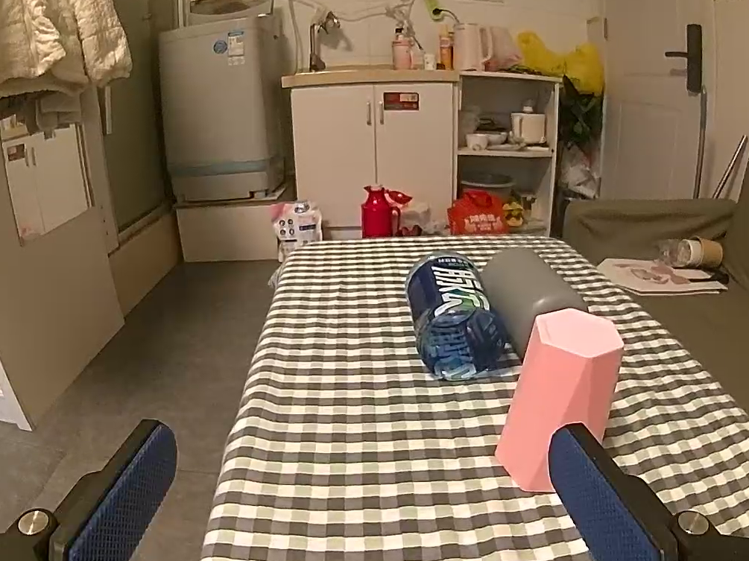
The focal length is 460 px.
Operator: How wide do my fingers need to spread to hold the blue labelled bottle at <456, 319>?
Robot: 2 in.
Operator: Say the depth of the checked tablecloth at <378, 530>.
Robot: 9 in.
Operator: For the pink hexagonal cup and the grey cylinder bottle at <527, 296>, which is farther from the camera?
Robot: The grey cylinder bottle.
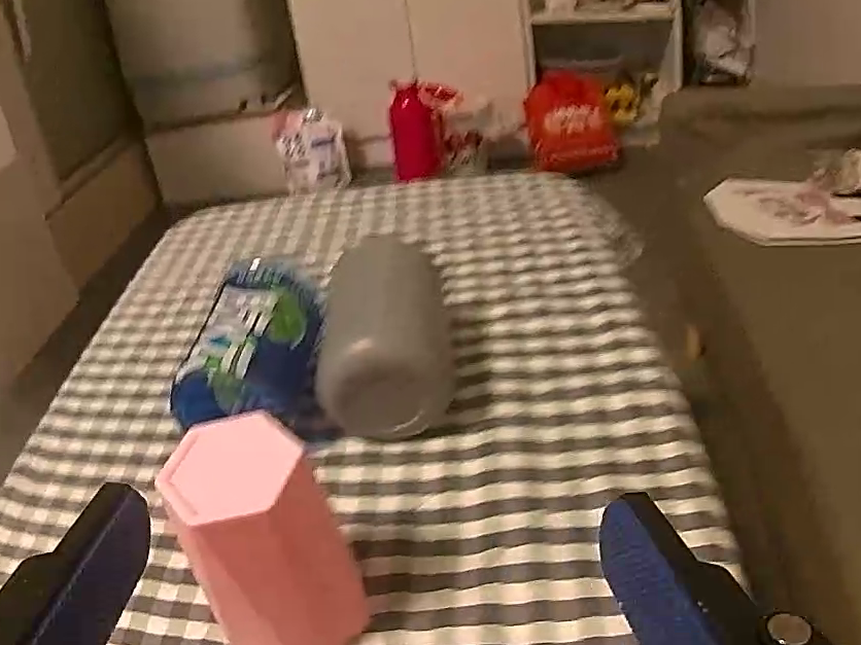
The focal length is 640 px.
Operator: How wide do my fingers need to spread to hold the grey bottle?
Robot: 3 in.
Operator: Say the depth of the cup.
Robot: 8 in.
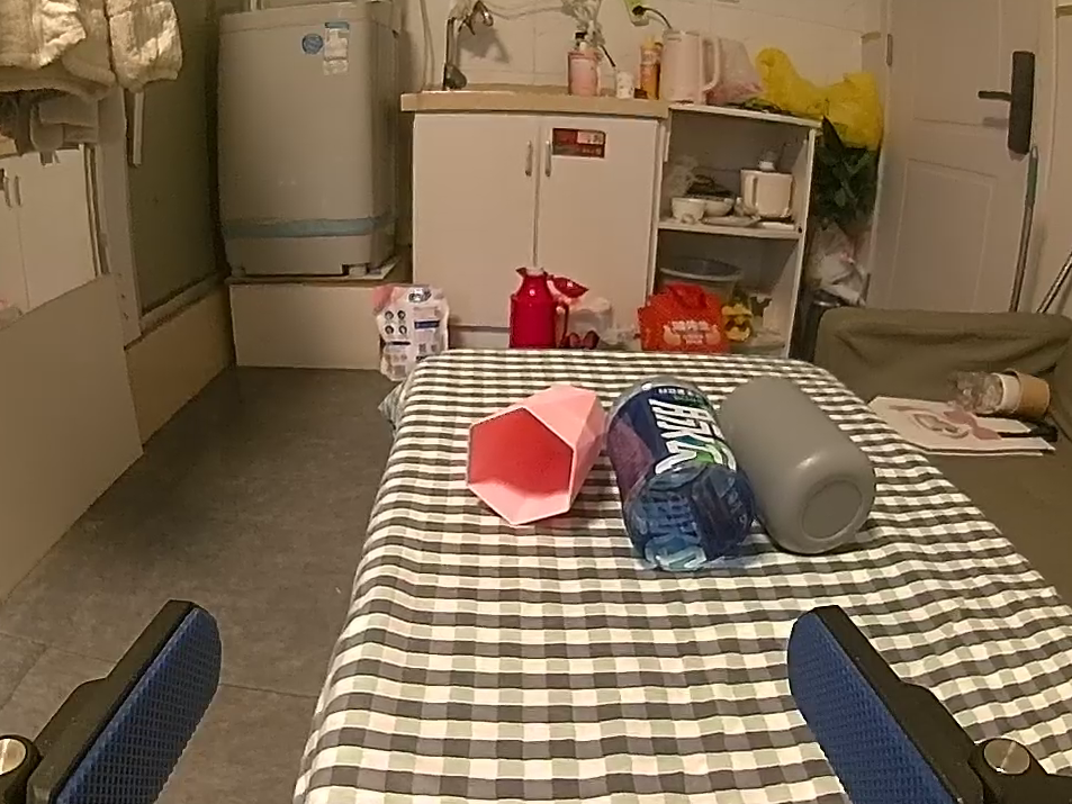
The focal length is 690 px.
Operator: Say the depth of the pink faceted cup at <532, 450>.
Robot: 15 in.
